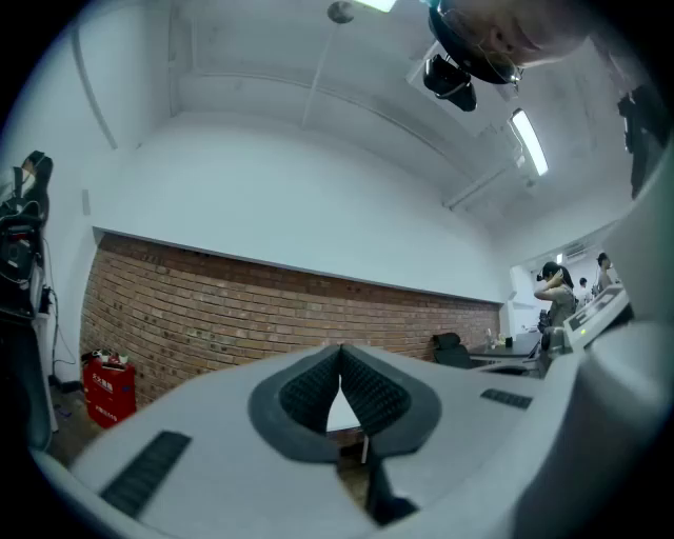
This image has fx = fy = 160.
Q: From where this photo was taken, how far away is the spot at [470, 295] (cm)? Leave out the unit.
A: 167.2
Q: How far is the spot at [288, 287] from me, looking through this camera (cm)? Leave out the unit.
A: 106.7
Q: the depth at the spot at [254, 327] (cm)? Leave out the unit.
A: 91.1
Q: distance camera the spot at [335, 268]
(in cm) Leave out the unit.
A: 108.1
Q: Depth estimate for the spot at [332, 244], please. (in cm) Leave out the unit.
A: 112.7
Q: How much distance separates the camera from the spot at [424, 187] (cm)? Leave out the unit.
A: 194.9
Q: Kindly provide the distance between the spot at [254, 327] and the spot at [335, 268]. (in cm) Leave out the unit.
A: 66.0
